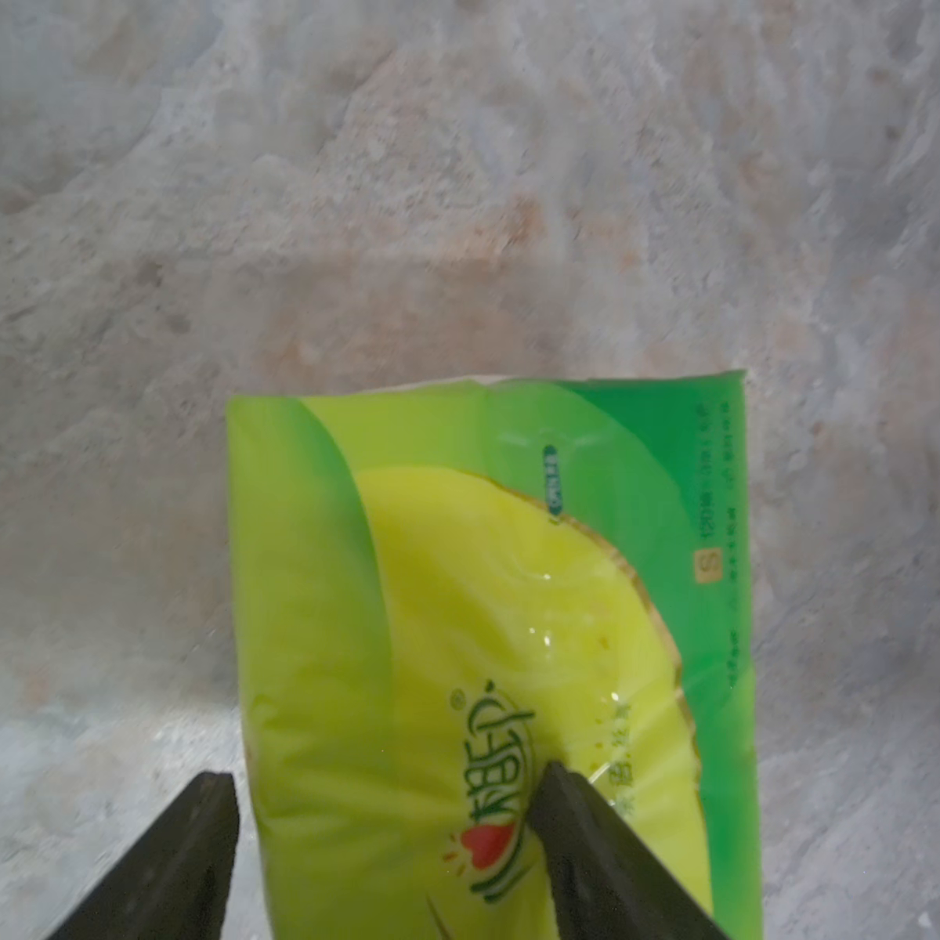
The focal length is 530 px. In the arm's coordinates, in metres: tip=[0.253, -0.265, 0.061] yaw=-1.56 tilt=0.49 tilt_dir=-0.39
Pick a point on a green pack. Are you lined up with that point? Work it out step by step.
Green pack: pixel (475, 611)
Going straight down, the gripper lands at: (394, 787)
Gap right in the picture ≈ 0.011 m
Gap up in the picture ≈ 0.032 m
Picture right, in the arm's axes = (cos(yaw), sin(yaw)) = (cos(-1.56), sin(-1.56)) = (0.011, -1.000)
Picture up, in the arm's axes = (-sin(yaw), cos(yaw)) = (1.000, 0.011)
Move = gap right × picture right + gap up × picture up = 0.011 × (0.011, -1.000) + 0.032 × (1.000, 0.011) = (0.032, -0.011) m
New position = tip + move = (0.253, -0.265) + (0.032, -0.011) = (0.285, -0.276) m
Distance to move = √(0.032² + (-0.011)²) = 0.034 m
Lined up (within 0.02 m)? 0.034 ≥ 0.02, so no
